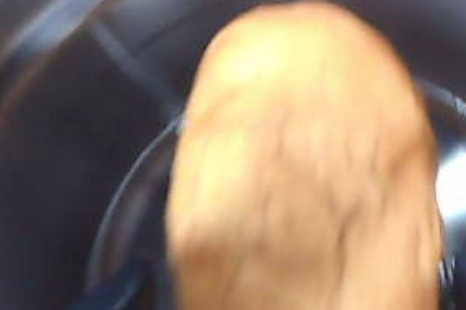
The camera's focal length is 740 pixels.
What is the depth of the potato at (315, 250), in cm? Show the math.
Physical span ≈ 4.8 cm
Endpoints: (169, 250), (442, 250)
Span in the image = 442 − 169 = 273 px
Depth = focal length × physical span ÷ span in the image = 740 × 4.8 ÷ 273 = 13.0 cm
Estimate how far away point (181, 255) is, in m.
0.13
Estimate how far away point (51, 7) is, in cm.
13.3
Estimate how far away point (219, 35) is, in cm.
14.2
